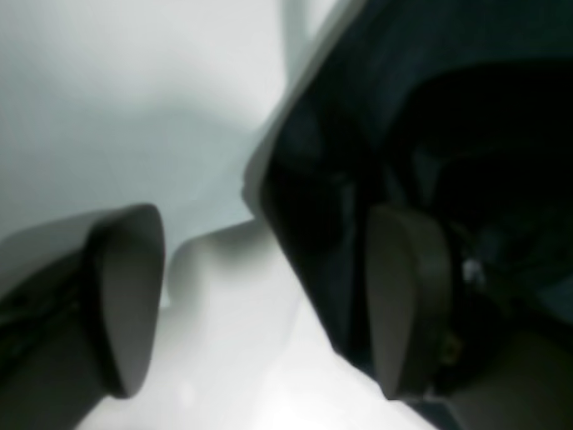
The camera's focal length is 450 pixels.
Range to the surface at <77, 153>?

0.123 metres

Range to the surface at <133, 172>?

0.129 metres

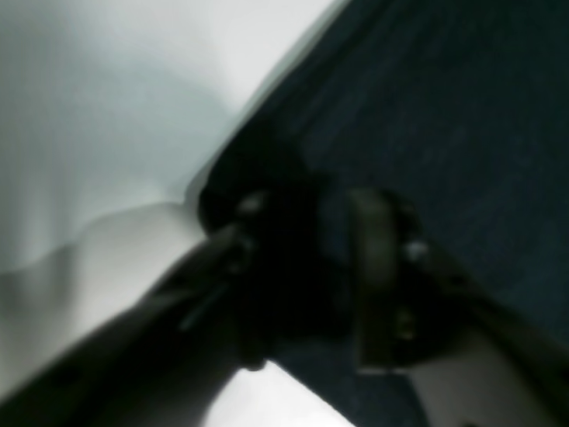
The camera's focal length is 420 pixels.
Range to the surface at <393, 112>?

0.192 metres

Range to the surface at <78, 101>?

0.153 metres

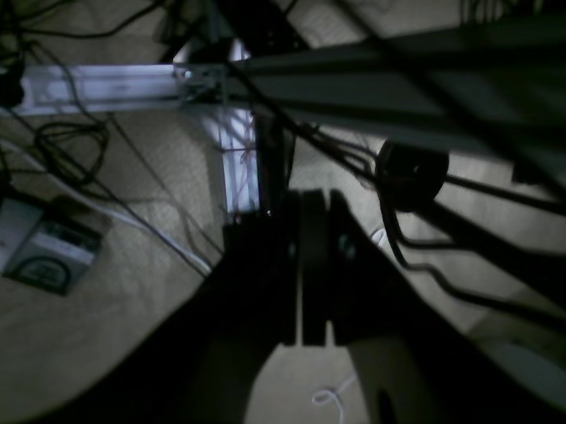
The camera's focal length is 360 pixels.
Range to the surface at <320, 21>?

0.682 metres

Range to the surface at <186, 139>?

0.623 metres

